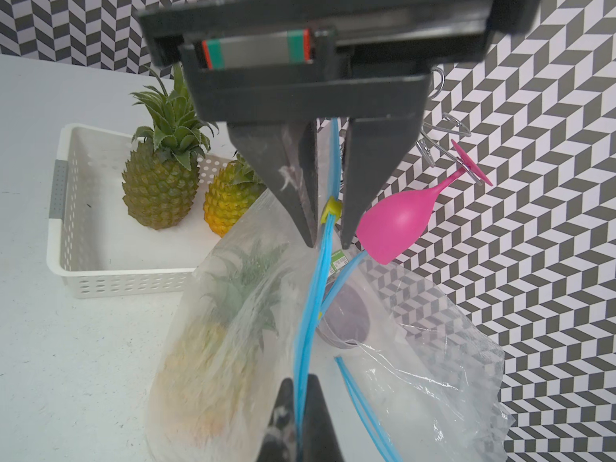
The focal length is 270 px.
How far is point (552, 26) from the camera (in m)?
0.366
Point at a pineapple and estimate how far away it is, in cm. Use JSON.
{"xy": [161, 165], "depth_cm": 34.7}
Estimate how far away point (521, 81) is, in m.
0.401
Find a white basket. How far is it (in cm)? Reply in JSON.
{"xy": [111, 256], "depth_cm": 37.8}
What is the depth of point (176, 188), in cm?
37.1
